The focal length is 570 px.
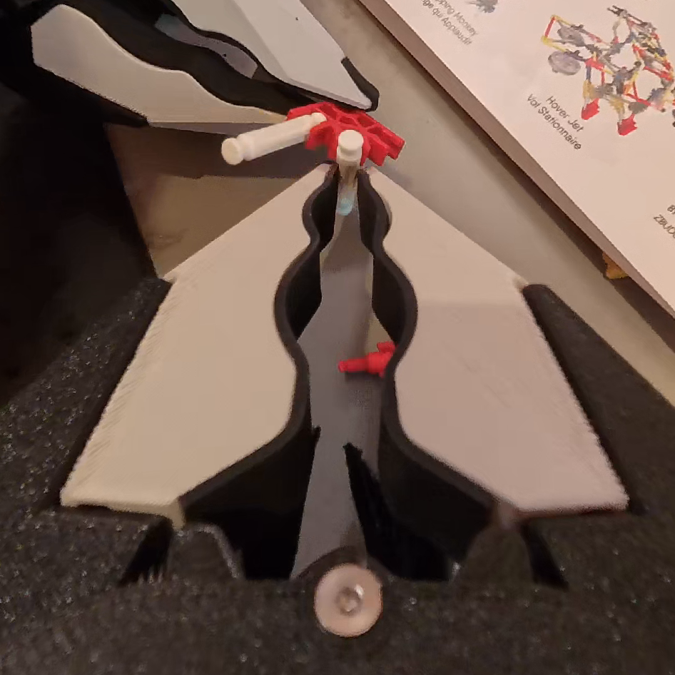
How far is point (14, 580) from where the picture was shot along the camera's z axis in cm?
6.2

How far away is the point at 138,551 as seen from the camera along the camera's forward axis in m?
0.064

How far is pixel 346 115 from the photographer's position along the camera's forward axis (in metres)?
0.147

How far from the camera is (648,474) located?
2.73 inches

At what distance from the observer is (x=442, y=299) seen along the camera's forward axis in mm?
92

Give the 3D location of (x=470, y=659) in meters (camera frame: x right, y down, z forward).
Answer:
(0.011, 0.026, 0.053)

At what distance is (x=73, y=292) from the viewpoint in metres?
0.203

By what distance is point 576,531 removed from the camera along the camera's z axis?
0.065 meters

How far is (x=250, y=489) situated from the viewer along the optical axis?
0.072m

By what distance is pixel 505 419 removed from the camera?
0.075 meters
